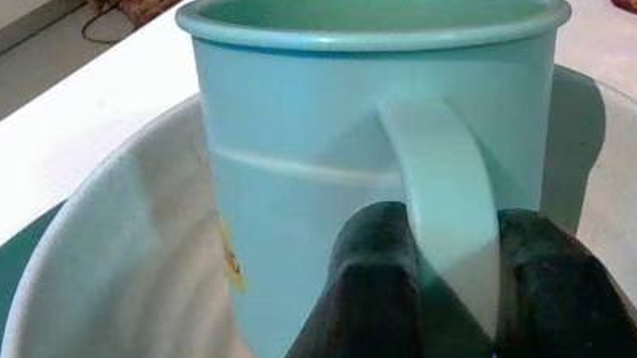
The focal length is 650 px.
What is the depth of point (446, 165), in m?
0.09
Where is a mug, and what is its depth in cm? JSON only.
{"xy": [353, 96], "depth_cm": 11.3}
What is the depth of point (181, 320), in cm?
16.7
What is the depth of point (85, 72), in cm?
32.8
